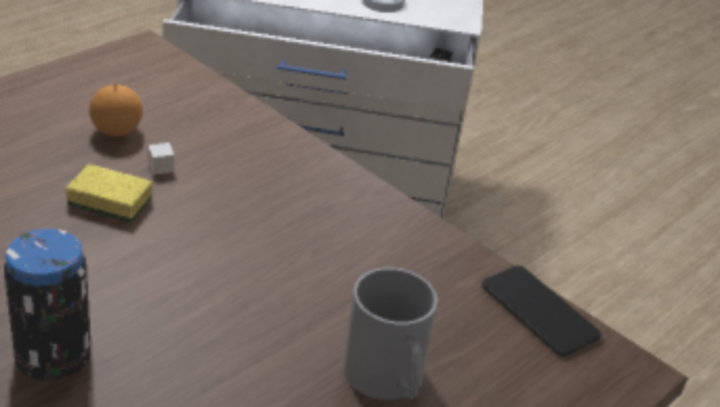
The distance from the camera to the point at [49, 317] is 98 cm.
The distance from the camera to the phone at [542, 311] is 120 cm.
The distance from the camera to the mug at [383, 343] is 103 cm.
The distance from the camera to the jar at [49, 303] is 97 cm.
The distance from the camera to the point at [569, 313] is 121 cm.
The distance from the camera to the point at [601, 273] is 279 cm.
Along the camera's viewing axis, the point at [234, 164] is 139 cm out.
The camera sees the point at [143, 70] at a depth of 157 cm.
